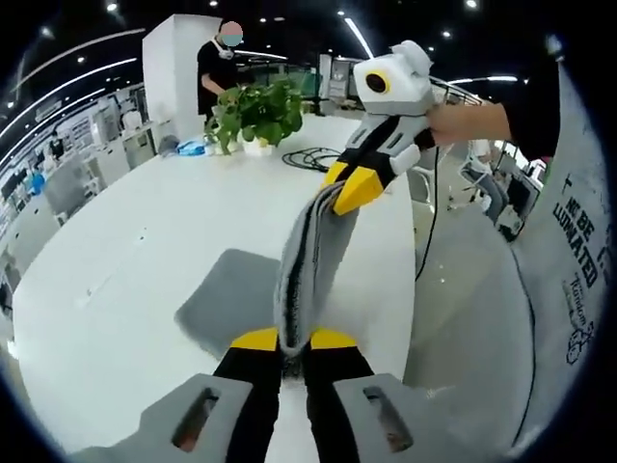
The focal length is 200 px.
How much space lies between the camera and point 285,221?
0.450m

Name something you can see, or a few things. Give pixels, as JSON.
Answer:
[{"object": "coiled black cable", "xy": [310, 157]}, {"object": "white worktop", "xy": [125, 289]}]

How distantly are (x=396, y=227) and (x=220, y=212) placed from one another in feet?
1.401

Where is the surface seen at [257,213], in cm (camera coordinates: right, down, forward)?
(-10.2, -4.9, 46.7)

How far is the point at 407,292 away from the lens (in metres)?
0.319

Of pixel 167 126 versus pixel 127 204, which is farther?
pixel 167 126

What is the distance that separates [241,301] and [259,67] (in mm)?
6156

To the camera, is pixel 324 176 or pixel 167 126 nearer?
pixel 324 176

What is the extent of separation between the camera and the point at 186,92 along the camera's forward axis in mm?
2131

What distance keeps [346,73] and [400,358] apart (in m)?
7.179

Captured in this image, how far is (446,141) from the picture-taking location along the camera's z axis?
0.191m

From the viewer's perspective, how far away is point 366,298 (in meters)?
0.313

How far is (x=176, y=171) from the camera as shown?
662 mm

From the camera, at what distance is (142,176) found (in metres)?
0.659

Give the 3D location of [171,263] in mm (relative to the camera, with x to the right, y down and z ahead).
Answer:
(-258, 58, 342)

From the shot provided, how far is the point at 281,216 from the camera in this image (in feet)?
1.513

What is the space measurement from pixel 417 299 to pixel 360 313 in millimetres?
126

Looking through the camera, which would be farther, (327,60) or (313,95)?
(327,60)
